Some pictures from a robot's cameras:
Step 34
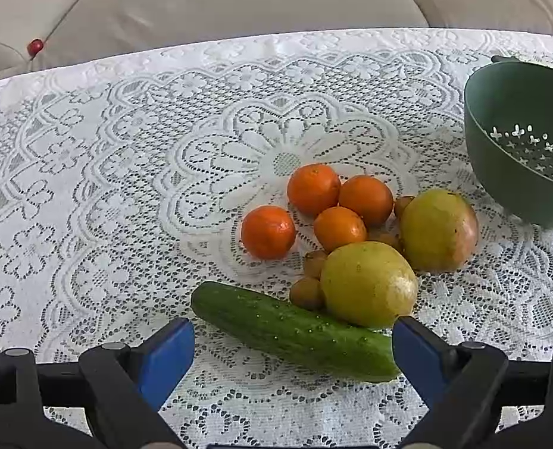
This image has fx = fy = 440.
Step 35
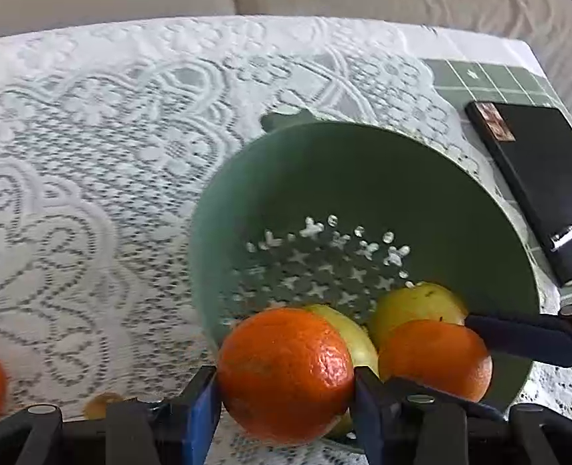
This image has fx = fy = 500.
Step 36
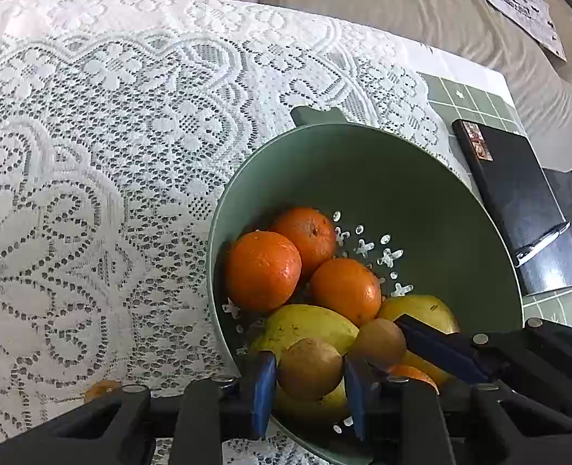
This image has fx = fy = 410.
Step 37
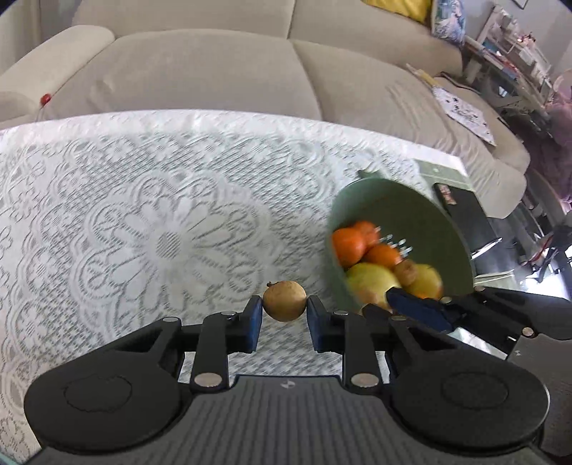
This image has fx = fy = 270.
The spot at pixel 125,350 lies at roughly 7.3 cm from the camera.
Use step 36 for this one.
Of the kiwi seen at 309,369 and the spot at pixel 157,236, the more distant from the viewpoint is the spot at pixel 157,236.
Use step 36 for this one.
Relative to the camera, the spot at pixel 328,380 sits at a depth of 14.3 cm.
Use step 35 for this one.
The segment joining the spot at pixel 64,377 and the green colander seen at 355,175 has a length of 22.4 cm.
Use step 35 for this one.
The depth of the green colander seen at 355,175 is 32.9 cm.
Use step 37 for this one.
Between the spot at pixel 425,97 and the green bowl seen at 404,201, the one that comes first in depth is the green bowl seen at 404,201.
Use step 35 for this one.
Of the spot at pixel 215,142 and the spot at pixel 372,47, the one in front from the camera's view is the spot at pixel 215,142.
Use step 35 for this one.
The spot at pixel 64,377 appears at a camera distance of 26.4 cm.
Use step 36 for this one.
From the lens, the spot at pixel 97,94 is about 28.6 cm away.
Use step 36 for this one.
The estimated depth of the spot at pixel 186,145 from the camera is 29.4 cm.
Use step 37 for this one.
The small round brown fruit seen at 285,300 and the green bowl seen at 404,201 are 25.4 cm apart.
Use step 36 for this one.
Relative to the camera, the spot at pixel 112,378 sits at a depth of 20.9 cm.
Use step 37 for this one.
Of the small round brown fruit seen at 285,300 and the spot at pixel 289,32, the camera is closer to the small round brown fruit seen at 285,300.
